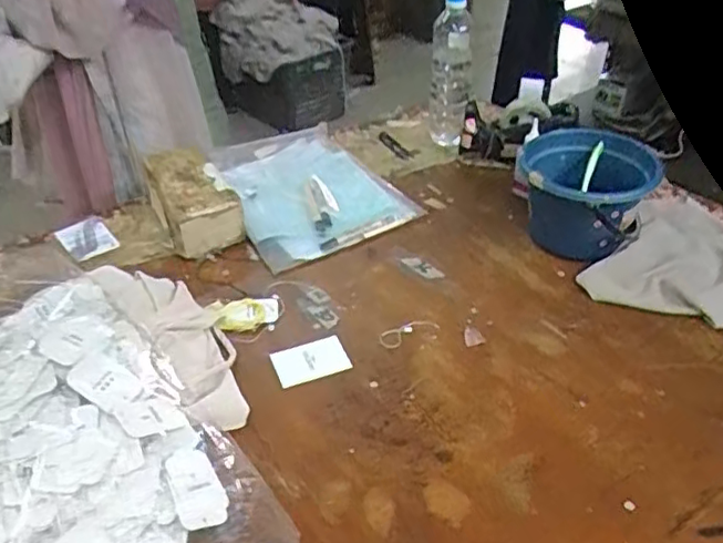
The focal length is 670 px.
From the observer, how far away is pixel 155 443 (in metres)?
0.71

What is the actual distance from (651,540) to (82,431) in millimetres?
576

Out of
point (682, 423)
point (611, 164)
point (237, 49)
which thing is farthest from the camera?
point (237, 49)

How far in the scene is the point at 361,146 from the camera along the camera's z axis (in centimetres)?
124.0

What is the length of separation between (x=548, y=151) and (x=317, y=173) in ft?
1.32

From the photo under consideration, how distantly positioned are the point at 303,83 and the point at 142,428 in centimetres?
208.3

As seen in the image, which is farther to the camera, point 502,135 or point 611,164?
point 502,135

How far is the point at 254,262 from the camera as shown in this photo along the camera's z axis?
101.7 centimetres

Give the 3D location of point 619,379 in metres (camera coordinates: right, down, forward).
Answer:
(0.308, 0.129, 0.804)

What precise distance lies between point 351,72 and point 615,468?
2306mm

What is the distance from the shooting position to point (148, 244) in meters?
1.02

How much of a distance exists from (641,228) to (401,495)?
52.6 centimetres

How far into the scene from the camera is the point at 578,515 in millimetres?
673

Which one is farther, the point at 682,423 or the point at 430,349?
the point at 430,349

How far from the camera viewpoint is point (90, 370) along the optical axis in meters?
0.74

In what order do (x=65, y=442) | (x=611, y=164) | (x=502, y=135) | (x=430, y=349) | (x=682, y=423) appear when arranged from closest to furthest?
1. (x=65, y=442)
2. (x=682, y=423)
3. (x=430, y=349)
4. (x=611, y=164)
5. (x=502, y=135)

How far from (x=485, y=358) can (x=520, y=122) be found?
466mm

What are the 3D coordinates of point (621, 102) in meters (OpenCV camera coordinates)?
(0.885, -0.574, 2.287)

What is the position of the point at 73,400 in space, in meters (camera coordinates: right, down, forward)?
(-0.305, 0.137, 0.713)

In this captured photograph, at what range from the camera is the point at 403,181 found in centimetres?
112.9

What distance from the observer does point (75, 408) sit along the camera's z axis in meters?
0.71

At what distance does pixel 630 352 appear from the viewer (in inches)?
32.86

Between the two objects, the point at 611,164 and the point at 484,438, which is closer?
the point at 484,438
